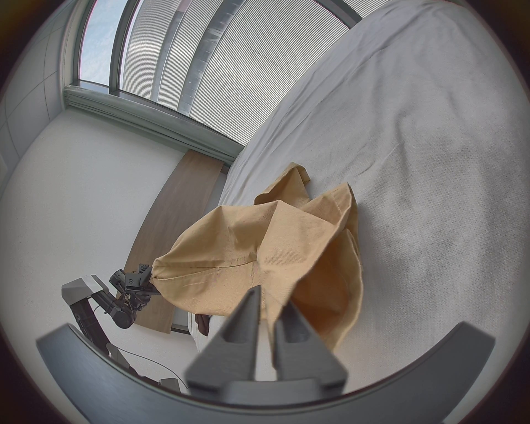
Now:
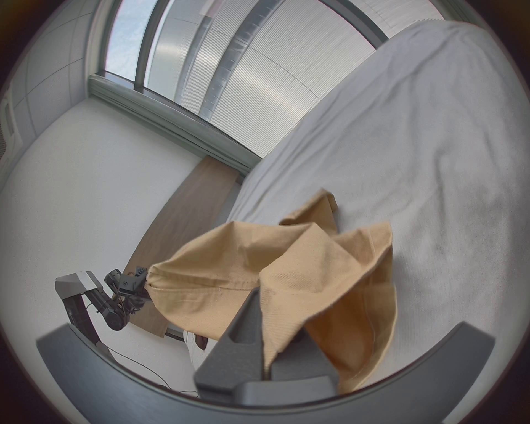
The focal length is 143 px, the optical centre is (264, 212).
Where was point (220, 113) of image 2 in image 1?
[200, 105]
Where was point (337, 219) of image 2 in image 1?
[309, 189]
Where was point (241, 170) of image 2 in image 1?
[225, 160]
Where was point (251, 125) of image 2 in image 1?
[231, 114]
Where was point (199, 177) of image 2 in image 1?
[184, 172]
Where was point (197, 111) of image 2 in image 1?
[176, 106]
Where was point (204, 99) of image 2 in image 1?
[181, 94]
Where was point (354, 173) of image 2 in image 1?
[324, 146]
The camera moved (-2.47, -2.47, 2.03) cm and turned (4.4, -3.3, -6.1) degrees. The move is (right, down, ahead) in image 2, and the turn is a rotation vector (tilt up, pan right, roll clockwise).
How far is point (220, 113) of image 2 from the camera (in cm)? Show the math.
Same point in image 1: (200, 105)
Lens distortion: too large to triangulate
Depth ~ 110.9 cm
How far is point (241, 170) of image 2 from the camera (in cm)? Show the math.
Same point in image 1: (225, 160)
Lens distortion: small
Corrected for the turn = (225, 160) rotated by (-4.4, 3.3, 6.1) degrees = (239, 169)
Disparity in x = 239 - 241 = -2 px, too small to triangulate
Depth ~ 141.1 cm
